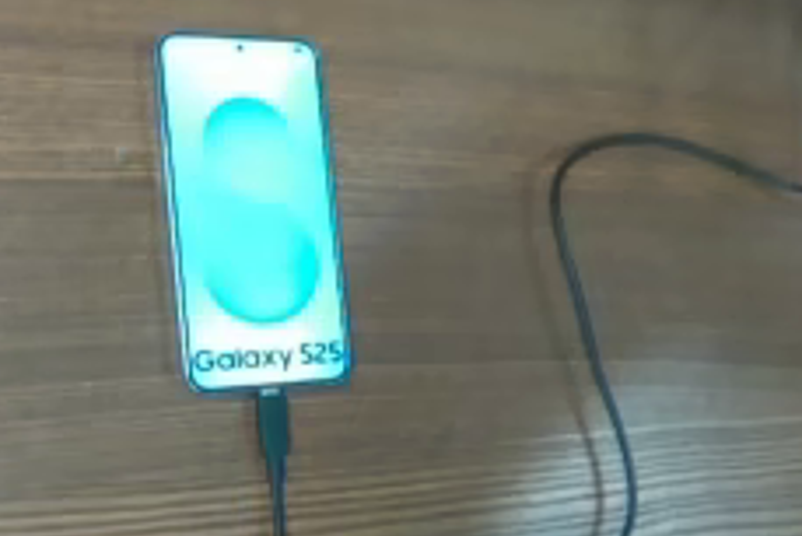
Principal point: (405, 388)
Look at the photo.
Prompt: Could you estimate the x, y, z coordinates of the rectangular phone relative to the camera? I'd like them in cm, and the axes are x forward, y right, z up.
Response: (46.8, -6.7, 12.5)

